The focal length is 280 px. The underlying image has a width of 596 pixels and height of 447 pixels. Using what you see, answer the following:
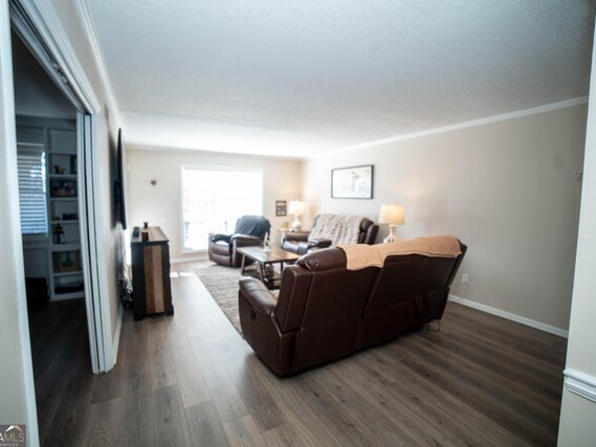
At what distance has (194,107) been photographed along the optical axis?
10.7 feet

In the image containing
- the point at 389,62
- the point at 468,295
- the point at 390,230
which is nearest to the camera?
the point at 389,62

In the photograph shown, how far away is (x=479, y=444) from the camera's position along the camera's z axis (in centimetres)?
168

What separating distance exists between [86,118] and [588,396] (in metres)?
3.14

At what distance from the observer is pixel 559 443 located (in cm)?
120

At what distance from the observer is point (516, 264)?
3.40 meters

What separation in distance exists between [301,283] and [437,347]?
5.84 feet

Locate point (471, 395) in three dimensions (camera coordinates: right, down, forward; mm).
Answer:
(1279, 1264, 2096)

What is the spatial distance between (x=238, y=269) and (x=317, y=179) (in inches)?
114

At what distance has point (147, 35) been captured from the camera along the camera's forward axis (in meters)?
1.81

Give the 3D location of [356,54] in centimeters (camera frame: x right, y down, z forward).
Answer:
(42, -122, 204)

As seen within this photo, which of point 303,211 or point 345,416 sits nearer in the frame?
point 345,416

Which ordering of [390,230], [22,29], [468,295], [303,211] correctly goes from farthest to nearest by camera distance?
[303,211] → [390,230] → [468,295] → [22,29]

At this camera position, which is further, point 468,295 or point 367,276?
point 468,295

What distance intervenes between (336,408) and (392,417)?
1.19ft

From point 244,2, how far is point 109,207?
6.79 ft

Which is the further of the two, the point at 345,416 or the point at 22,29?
the point at 345,416

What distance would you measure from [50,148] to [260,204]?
4130 mm

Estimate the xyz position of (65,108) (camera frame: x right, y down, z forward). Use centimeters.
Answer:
(-261, -129, 313)

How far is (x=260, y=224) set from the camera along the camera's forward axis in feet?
20.3

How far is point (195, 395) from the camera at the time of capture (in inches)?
79.4

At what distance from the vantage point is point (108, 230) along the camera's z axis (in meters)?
2.45

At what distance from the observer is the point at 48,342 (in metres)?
2.63
